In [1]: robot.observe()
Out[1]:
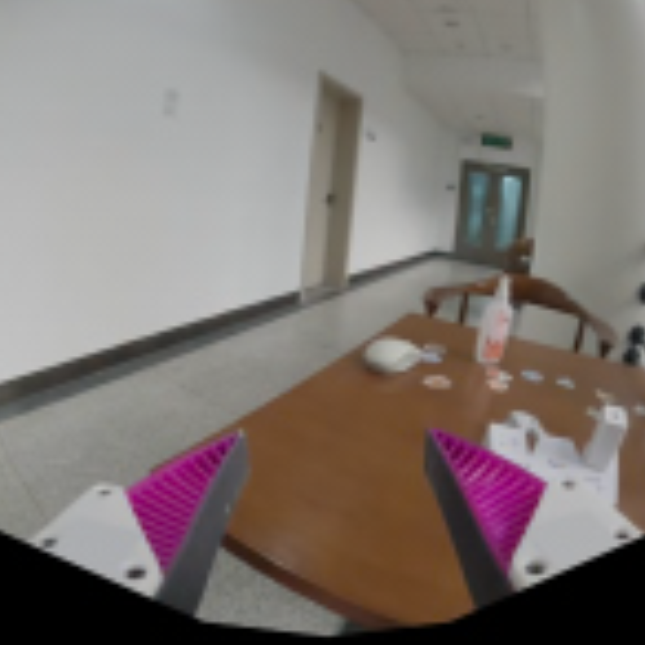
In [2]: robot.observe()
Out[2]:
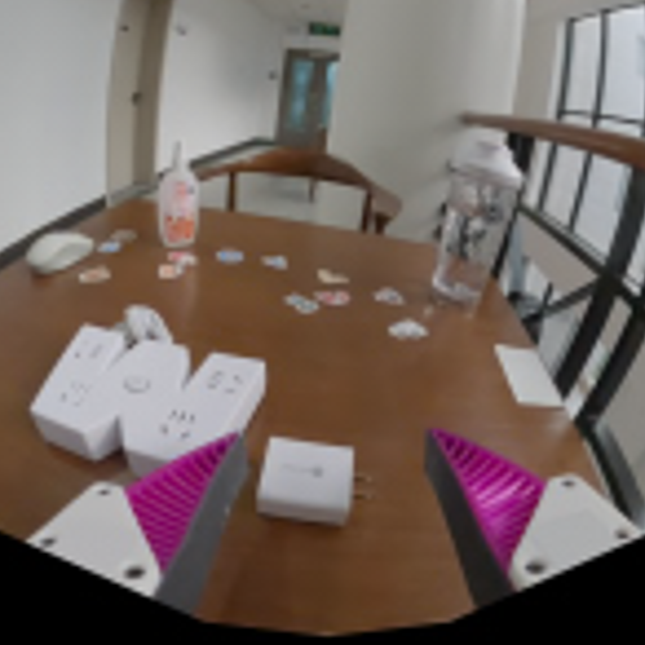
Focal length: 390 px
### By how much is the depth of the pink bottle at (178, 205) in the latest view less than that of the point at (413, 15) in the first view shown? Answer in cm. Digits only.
284

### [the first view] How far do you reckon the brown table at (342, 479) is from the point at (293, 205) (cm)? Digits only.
298

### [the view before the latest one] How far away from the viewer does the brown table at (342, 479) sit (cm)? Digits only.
34

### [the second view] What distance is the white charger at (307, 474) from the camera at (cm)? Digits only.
21

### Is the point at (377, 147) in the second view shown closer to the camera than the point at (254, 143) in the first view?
yes

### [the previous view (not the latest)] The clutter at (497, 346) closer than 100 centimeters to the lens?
yes

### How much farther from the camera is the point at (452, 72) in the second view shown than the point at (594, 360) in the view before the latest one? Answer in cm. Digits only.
54

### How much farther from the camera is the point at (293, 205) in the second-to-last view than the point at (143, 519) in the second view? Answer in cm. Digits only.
300

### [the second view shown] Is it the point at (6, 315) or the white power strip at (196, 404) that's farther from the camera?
point at (6, 315)

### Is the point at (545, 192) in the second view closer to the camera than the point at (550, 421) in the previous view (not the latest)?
no

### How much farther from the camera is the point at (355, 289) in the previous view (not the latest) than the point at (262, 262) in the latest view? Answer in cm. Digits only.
357

